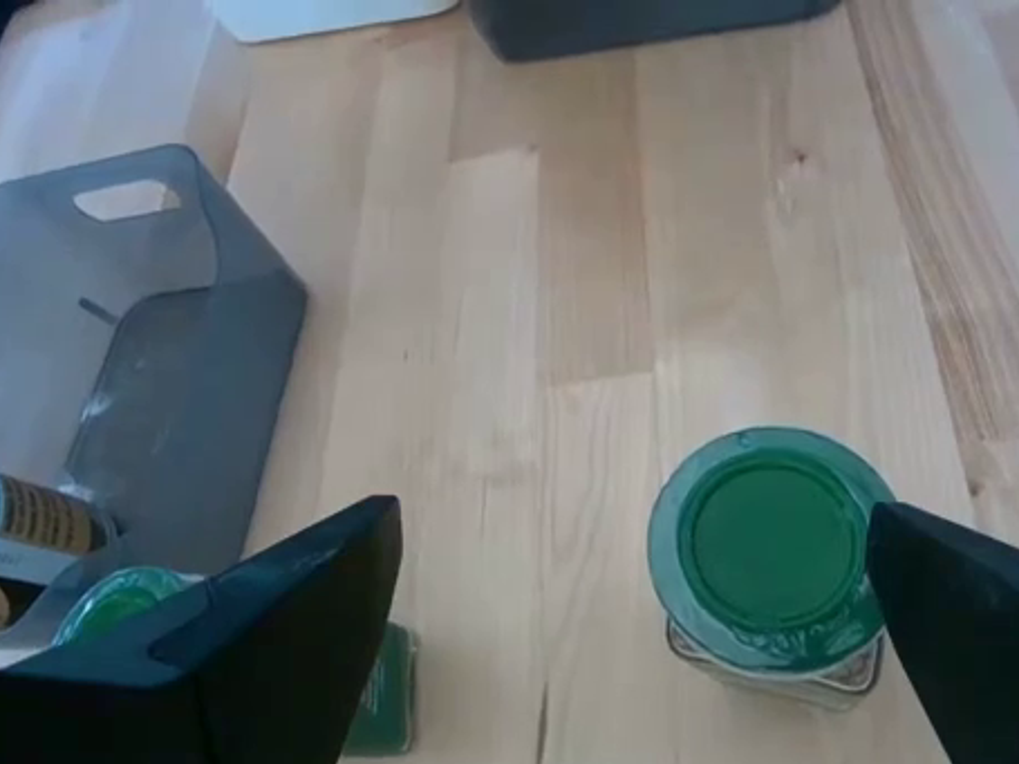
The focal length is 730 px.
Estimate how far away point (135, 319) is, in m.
0.375
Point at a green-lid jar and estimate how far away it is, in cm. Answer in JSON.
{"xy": [769, 550], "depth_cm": 12.8}
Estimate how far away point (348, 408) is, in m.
0.308
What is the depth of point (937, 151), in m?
0.271
